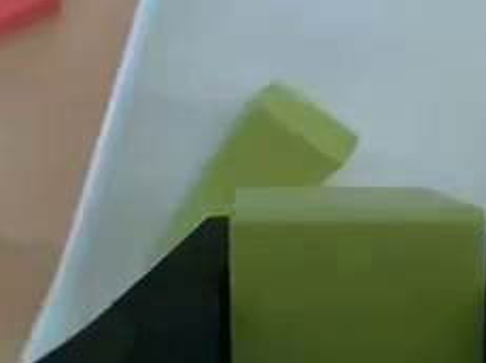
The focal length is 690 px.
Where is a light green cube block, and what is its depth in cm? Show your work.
Pixel: (355, 313)
Edge pixels: (230, 318), (484, 318)
Span in pixels = 484 - 230 = 254 px
Actual span: about 3.0 cm
Distance from the camera = focal length * actual span / span in pixels = 690 * 3.0 / 254 = 8.1 cm
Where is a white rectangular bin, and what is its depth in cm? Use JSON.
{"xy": [440, 41], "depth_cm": 23.3}
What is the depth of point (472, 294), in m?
0.080
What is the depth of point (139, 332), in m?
0.068
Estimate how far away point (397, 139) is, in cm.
22.5
